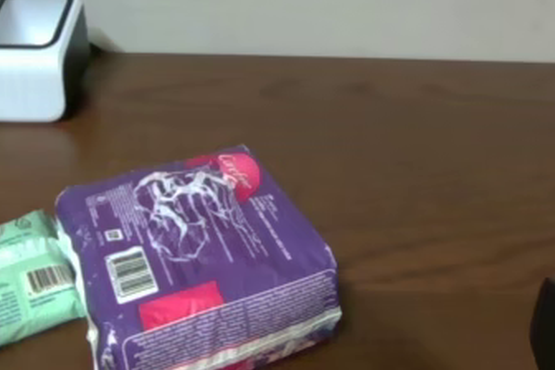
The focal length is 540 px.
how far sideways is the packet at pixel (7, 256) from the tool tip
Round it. 0.14 m left
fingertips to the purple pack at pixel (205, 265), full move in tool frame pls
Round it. 0.02 m left, 0.09 m down and 0.13 m forward
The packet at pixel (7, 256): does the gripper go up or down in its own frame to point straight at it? down
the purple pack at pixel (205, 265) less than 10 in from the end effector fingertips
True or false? true
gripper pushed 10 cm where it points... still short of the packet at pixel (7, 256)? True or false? true
